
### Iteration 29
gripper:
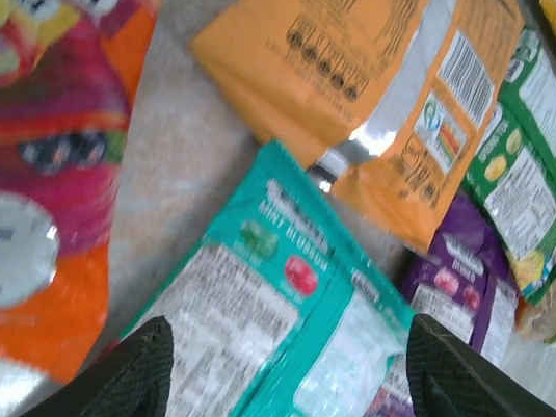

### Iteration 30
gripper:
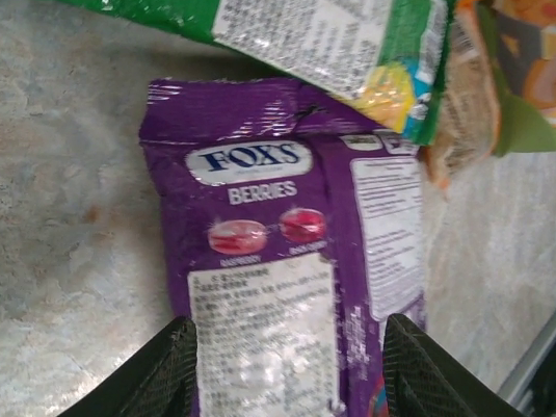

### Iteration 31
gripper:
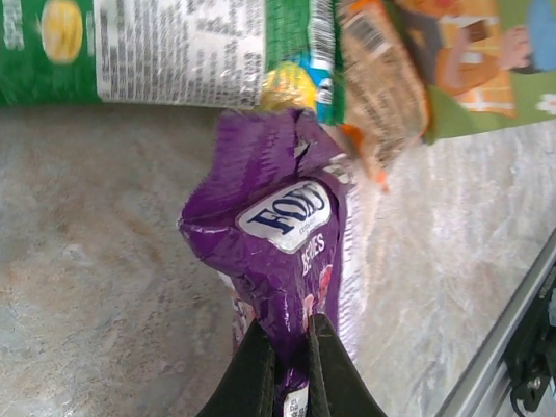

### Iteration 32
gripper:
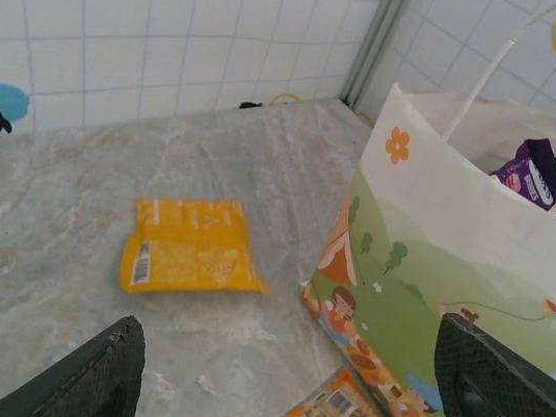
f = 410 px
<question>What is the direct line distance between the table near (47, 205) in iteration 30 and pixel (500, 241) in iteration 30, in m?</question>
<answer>0.275</answer>
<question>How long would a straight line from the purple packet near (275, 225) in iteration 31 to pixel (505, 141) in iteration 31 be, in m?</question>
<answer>0.329</answer>
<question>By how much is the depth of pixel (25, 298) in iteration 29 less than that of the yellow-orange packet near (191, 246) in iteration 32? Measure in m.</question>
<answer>0.314</answer>
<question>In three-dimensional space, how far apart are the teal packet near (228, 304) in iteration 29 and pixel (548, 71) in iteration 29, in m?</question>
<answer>0.266</answer>
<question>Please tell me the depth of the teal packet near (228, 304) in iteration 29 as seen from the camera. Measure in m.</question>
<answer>0.156</answer>
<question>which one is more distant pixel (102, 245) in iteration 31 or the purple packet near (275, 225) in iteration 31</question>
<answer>pixel (102, 245) in iteration 31</answer>
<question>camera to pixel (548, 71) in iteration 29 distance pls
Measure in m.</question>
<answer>0.270</answer>
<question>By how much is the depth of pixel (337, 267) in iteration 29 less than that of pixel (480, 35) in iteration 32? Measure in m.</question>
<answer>0.454</answer>
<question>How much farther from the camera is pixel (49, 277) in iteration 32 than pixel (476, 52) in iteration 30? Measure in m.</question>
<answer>0.182</answer>
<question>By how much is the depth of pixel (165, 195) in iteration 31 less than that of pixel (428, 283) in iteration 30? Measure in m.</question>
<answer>0.065</answer>
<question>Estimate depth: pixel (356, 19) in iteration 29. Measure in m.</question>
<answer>0.158</answer>
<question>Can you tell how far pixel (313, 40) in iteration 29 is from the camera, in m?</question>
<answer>0.152</answer>
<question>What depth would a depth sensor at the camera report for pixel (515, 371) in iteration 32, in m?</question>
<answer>0.066</answer>
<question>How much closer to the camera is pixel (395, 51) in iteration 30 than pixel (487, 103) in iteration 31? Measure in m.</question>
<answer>0.073</answer>
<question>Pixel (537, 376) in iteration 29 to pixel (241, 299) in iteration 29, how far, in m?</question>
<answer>0.350</answer>
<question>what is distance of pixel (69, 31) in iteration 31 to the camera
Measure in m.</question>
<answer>0.119</answer>
